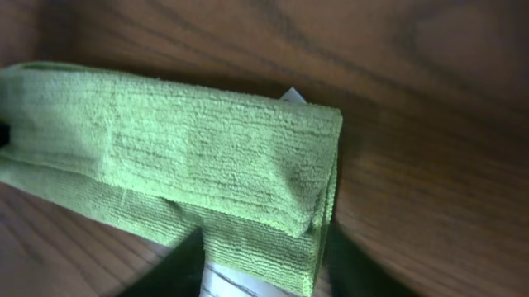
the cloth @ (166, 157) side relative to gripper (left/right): Left
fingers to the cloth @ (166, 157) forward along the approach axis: 7.2 cm
